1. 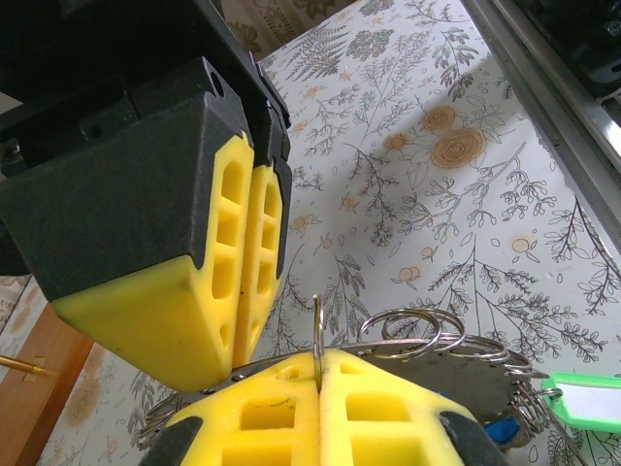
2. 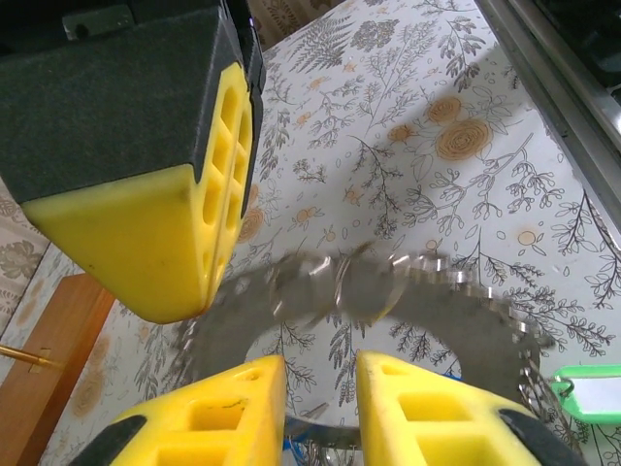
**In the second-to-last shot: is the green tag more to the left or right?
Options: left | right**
right

